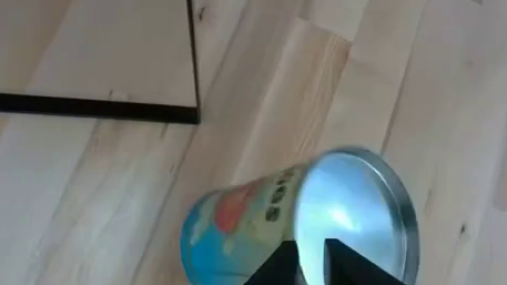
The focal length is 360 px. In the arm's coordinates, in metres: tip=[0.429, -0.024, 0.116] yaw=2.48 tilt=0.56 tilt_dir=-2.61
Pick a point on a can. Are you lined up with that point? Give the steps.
Can: at (336, 196)
Going straight down, the gripper lands at: (252, 255)
Offset right in the picture ≈ 0.012 m
Offset up in the picture ≈ 0.019 m
Picture right, in the arm's axes = (cos(yaw), sin(yaw)) = (cos(2.48), sin(2.48)) = (-0.789, 0.614)
Picture up, in the arm's axes = (-sin(yaw), cos(yaw)) = (-0.614, -0.789)
Move = offset right * picture right + offset up * picture up = 0.012 * (-0.789, 0.614) + 0.019 * (-0.614, -0.789) = (-0.021, -0.008) m
Goal = tip + move = (0.429, -0.024) + (-0.021, -0.008) = (0.408, -0.032) m
Length of the move = sqrt((-0.021)^2 + (-0.008)^2) = 0.022 m
Lined up (within 0.02 m)? 0.022 >= 0.02, so no
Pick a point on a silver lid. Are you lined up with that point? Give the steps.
Silver lid: at (354, 210)
Going straight down, the gripper lands at: (252, 255)
Offset right in the picture ≈ 0.018 m
Offset up in the picture ≈ 0.016 m
Picture right, in the arm's axes = (cos(yaw), sin(yaw)) = (cos(2.48), sin(2.48)) = (-0.789, 0.614)
Picture up, in the arm's axes = (-sin(yaw), cos(yaw)) = (-0.614, -0.789)
Move = offset right * picture right + offset up * picture up = 0.018 * (-0.789, 0.614) + 0.016 * (-0.614, -0.789) = (-0.024, -0.002) m
Goal = tip + move = (0.429, -0.024) + (-0.024, -0.002) = (0.405, -0.026) m
Length of the move = sqrt((-0.024)^2 + (-0.002)^2) = 0.024 m
Lined up (within 0.02 m)? 0.024 >= 0.02, so no
